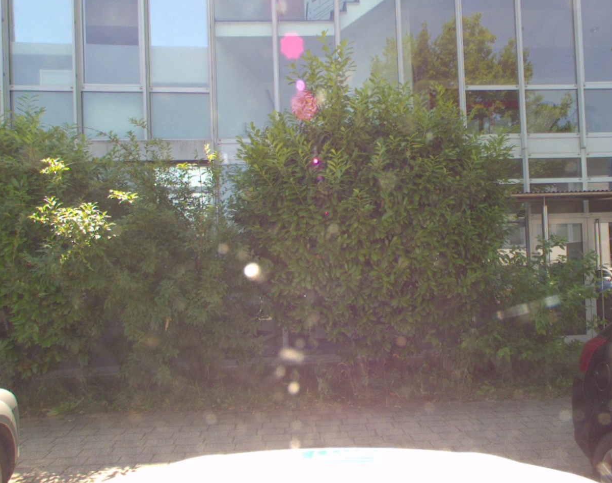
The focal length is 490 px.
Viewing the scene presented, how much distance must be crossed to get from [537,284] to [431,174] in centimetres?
169

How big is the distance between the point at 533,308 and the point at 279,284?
9.23 ft

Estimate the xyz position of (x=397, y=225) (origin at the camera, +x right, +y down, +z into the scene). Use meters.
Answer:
(0.99, -0.17, 5.28)

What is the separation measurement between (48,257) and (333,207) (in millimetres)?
3011

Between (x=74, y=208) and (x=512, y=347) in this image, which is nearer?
(x=74, y=208)

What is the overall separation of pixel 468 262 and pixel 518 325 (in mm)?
1403

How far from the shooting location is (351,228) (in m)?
5.10

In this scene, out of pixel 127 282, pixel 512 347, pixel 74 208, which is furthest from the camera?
pixel 512 347

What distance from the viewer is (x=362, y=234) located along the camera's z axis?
5127 mm

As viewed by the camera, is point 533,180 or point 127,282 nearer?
point 127,282

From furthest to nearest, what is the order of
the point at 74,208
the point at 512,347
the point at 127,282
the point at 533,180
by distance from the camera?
1. the point at 533,180
2. the point at 512,347
3. the point at 74,208
4. the point at 127,282

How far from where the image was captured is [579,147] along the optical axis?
9.62 m

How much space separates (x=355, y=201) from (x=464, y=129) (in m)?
1.70

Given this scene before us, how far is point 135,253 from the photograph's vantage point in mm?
4944

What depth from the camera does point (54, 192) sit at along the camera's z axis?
552 cm

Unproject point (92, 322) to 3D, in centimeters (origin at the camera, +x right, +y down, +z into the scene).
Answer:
(-231, 88, 551)

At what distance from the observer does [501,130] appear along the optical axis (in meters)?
6.01

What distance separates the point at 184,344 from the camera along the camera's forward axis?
5.27 metres

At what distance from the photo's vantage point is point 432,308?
5630mm

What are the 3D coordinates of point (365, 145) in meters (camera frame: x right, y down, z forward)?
(0.69, -1.07, 5.63)

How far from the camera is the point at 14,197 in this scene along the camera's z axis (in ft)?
17.0

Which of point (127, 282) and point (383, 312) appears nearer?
point (127, 282)

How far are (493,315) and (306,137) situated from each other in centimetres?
320
